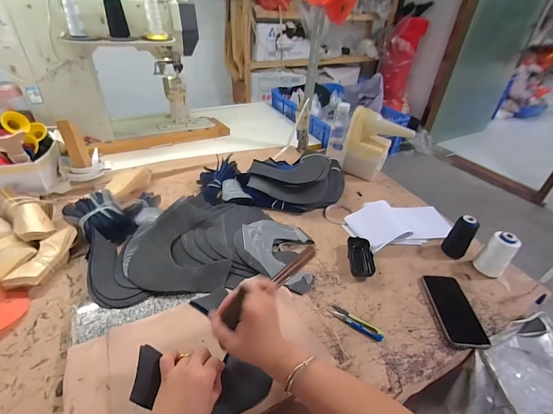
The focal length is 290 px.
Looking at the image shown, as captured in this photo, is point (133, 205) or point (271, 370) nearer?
point (271, 370)

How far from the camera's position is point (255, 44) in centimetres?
206.0

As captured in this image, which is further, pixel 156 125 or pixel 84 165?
pixel 156 125

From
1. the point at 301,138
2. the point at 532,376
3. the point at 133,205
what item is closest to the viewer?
the point at 532,376

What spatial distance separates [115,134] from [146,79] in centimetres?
67.4

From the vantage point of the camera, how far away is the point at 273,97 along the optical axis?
1.446 meters

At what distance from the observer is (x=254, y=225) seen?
664 mm

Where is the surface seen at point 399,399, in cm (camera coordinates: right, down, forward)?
(19.0, 29.8, 44.1)

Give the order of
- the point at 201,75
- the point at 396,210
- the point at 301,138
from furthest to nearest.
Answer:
the point at 201,75 > the point at 301,138 > the point at 396,210

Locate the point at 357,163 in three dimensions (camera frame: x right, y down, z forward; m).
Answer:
(0.254, -0.138, 0.901)

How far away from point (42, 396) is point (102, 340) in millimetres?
94

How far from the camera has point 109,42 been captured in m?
0.837

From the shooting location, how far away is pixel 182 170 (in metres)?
0.893

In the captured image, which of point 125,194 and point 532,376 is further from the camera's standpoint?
point 125,194

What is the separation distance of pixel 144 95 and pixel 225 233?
1.327 m

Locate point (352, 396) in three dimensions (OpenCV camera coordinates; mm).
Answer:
(89, 224, 338)

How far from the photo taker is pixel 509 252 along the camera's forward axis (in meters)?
0.597

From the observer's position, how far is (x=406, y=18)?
2326mm

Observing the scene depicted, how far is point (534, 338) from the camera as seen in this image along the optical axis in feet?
1.894

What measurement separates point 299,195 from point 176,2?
0.725m

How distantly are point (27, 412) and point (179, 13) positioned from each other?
103.4cm

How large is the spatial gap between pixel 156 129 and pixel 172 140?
92mm

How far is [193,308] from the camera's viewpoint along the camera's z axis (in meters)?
0.514
